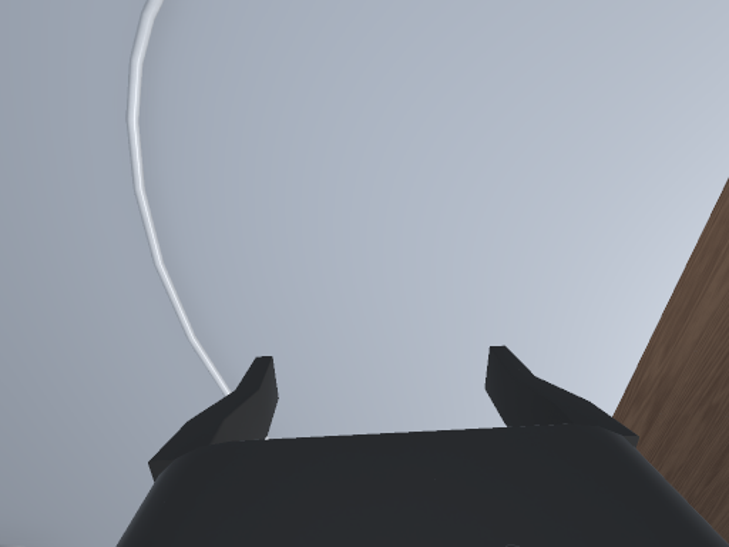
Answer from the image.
point (496, 309) forward distance from tips along the gripper's axis = 3.9 cm
left or right from the jaws to point (496, 309) = right
sideways move to point (197, 83) = left 7.7 cm
point (195, 249) fingertip range = 11.0 cm
point (197, 83) forward separation from the fingertips along the gripper's axis = 3.6 cm
up/down move to align with point (197, 83) (tool frame) = up 12.1 cm
